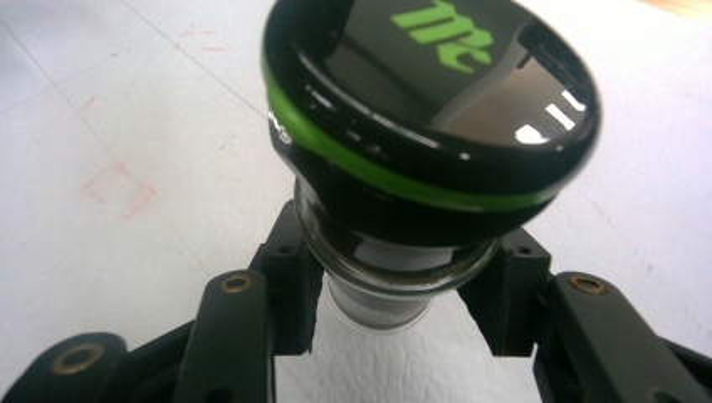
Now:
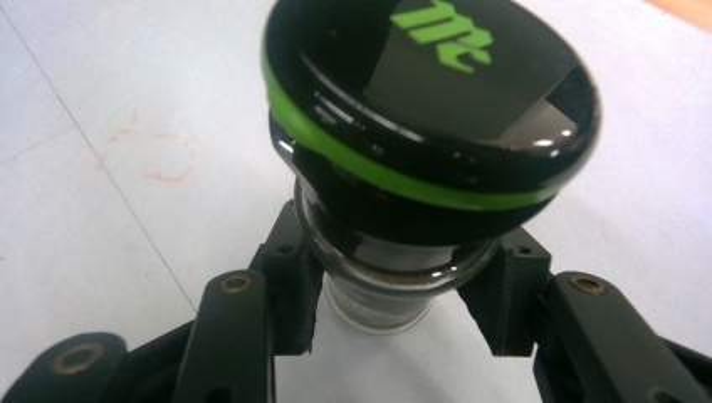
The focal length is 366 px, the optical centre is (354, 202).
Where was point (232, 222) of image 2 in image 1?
[253, 63]
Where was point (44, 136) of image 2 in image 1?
[143, 38]
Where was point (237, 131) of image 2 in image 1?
[252, 28]
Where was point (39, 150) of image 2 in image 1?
[142, 44]
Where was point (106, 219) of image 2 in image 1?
[185, 67]
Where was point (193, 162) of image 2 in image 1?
[229, 42]
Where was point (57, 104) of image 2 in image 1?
[148, 25]
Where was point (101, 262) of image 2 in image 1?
[185, 84]
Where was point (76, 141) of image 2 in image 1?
[162, 39]
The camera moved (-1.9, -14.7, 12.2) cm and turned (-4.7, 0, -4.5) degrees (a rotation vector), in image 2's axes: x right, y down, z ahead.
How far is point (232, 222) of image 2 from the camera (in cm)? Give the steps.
In image 1: (253, 63)
Lens distortion: small
With the camera's turn undone = (253, 63) rotated by (4.7, 0, 4.5) degrees = (262, 20)
Disparity in y = 20 - 222 = -202 px
Pixels from centre = 20 - 202 = -182 px
Depth = (focal length * move down - pixels from centre * move ahead) / disparity = (366 * (-14.7) - (-182) * 12.2) / (-202) = (-5380.2 - (-2220.4)) / (-202) = -3159.8 / (-202) = 15.6 cm
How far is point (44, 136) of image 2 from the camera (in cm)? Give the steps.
In image 1: (143, 38)
Lens distortion: small
With the camera's turn undone = (143, 38) rotated by (4.7, 0, 4.5) degrees = (149, -17)
Disparity in y = -17 - 136 = -153 px
Pixels from centre = -17 - 202 = -219 px
Depth = (focal length * move down - pixels from centre * move ahead) / disparity = (366 * (-14.7) - (-219) * 12.2) / (-153) = (-5380.2 - (-2671.8)) / (-153) = -2708.4 / (-153) = 17.7 cm
